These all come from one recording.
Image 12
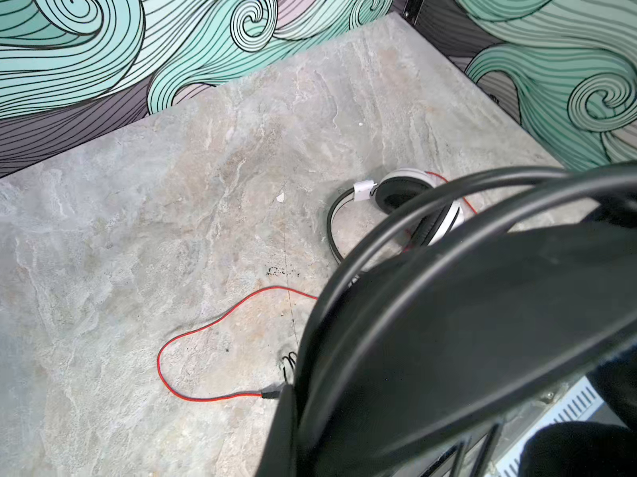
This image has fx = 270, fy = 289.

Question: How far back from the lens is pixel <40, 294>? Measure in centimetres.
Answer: 40.6cm.

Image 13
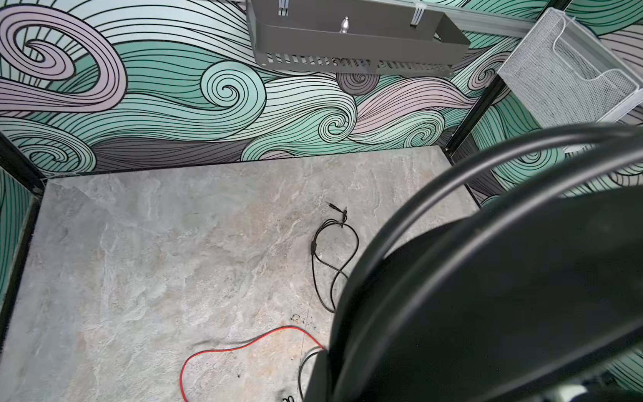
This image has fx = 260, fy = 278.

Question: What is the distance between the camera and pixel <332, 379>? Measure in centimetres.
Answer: 7.1cm.

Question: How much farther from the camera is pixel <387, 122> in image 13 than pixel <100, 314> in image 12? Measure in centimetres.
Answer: 41.6cm.

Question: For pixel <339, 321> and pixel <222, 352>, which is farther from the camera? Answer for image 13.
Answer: Pixel <222, 352>.

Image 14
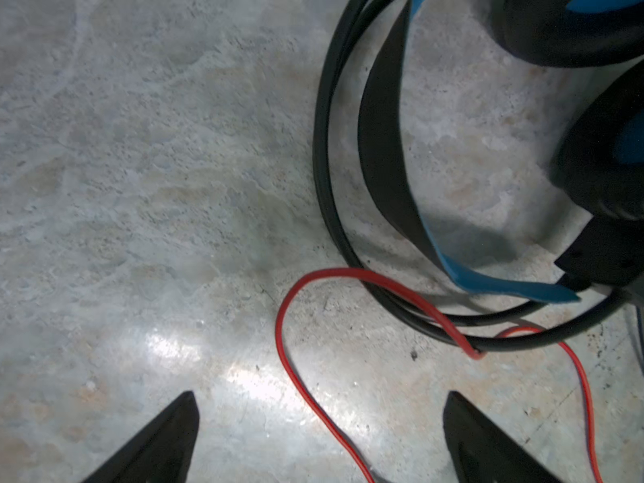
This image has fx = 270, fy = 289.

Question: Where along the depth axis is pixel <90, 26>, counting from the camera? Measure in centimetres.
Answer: 12.1cm.

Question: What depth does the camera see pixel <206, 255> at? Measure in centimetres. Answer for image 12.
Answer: 46.1cm.

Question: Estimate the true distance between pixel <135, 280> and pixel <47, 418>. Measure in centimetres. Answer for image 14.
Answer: 7.6cm.

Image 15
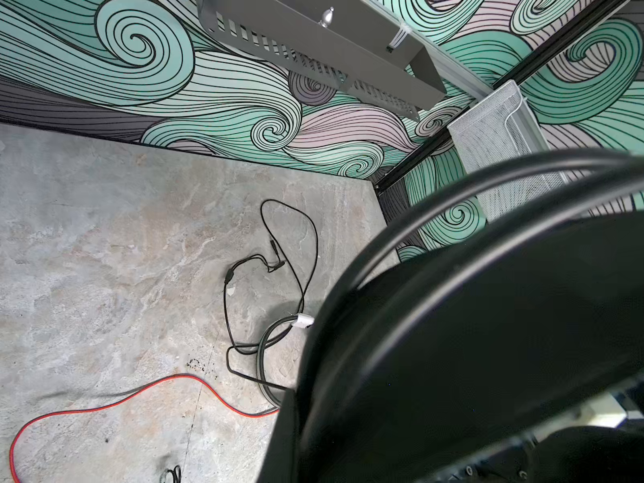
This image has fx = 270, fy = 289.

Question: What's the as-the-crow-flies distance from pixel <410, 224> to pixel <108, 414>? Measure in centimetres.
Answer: 49.3cm.

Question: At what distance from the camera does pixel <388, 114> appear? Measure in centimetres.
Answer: 73.7cm.

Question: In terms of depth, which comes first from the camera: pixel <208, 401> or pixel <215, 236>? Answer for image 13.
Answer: Pixel <208, 401>.

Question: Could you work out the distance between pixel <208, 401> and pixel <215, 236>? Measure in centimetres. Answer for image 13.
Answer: 30.3cm.

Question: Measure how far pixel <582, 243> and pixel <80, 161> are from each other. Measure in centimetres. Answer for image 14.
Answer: 26.0cm.

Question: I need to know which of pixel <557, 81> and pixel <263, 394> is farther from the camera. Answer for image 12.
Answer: Pixel <557, 81>.

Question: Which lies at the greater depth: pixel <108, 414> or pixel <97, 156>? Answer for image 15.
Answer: Pixel <97, 156>.

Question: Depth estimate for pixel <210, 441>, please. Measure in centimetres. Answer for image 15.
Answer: 41.7cm.

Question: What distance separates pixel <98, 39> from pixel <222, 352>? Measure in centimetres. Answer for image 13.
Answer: 56.5cm.

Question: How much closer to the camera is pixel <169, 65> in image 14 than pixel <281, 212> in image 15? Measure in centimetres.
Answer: 55.9cm.

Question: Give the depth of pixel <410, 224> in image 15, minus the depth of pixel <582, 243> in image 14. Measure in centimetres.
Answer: -7.2cm.

